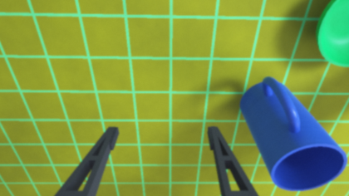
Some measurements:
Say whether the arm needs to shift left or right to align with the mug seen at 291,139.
right
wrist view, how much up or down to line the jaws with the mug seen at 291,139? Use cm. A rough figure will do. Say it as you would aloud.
five centimetres down
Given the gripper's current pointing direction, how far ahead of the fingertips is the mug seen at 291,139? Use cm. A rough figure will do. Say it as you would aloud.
four centimetres
